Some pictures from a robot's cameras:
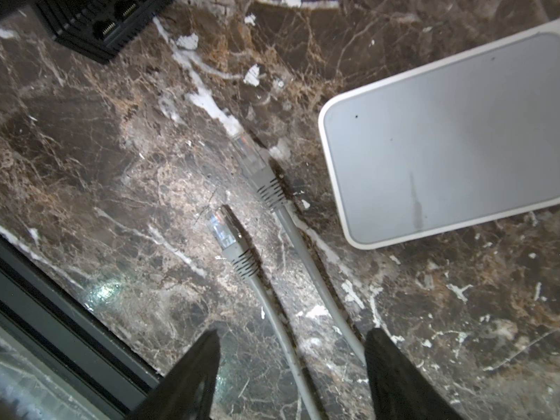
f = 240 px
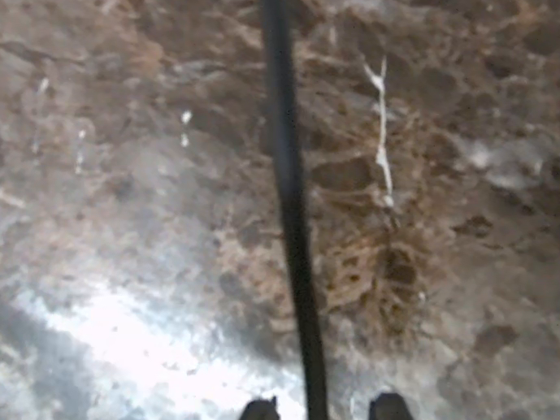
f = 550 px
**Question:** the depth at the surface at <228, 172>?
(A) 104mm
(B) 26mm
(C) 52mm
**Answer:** (A)

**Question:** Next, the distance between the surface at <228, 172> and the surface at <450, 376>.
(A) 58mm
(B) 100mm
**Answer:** (A)

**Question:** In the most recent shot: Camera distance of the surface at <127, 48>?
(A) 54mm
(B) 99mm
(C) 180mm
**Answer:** (B)

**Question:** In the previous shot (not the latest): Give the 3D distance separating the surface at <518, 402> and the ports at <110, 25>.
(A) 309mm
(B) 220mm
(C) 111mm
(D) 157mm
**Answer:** (A)

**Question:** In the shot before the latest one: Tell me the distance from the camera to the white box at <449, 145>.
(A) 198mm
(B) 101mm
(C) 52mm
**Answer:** (B)

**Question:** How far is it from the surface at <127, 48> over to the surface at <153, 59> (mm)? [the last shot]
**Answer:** 5mm.

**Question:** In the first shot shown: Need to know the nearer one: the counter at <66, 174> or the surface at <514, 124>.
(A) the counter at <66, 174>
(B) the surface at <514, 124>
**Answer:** (B)

